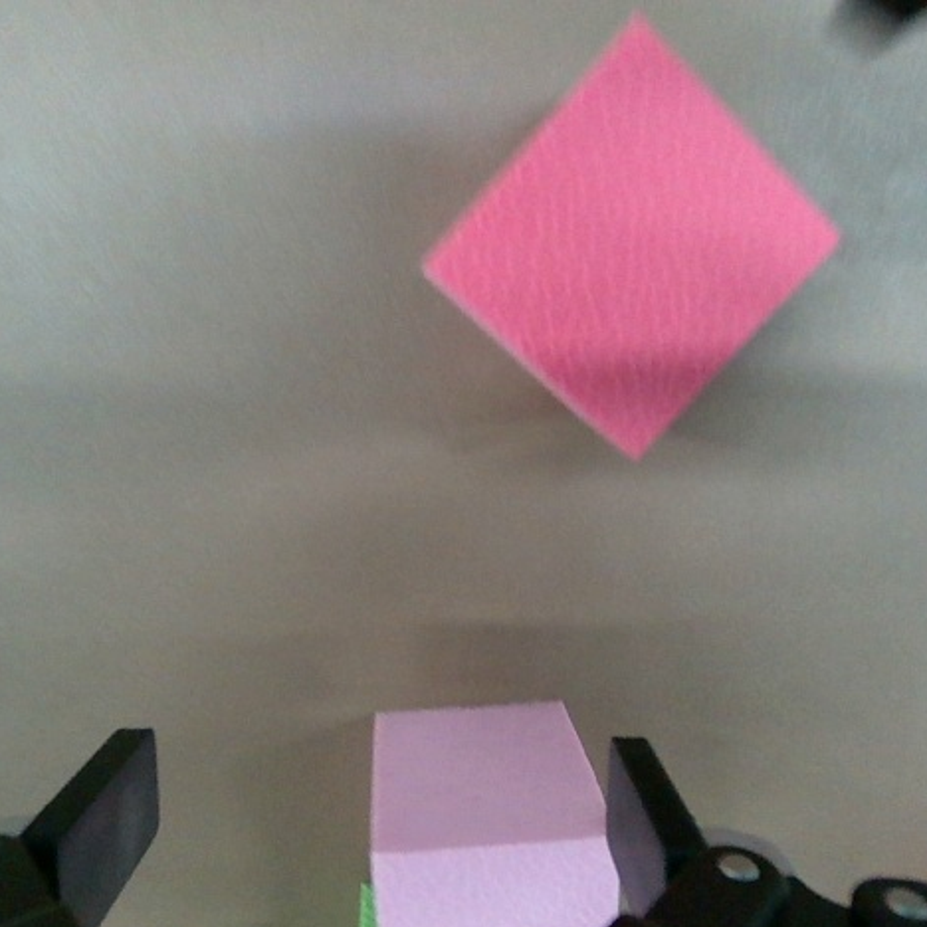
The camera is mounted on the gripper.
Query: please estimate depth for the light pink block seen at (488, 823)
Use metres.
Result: 0.181
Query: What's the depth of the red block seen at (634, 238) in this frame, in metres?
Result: 0.148
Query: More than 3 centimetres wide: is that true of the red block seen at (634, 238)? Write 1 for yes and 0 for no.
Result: 1
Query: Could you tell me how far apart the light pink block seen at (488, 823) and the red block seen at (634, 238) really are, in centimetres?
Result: 13.4
